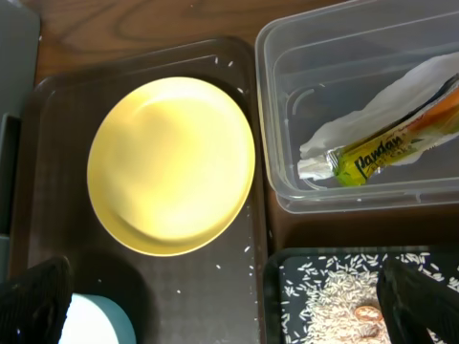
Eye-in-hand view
Does a 5 in forward stroke of the gripper carry the fingertips past the plate seen at <171, 161>? Reply YES or NO. NO
in the photo, which way should the gripper shift sideways to get in line with the plate seen at <171, 161>? Left
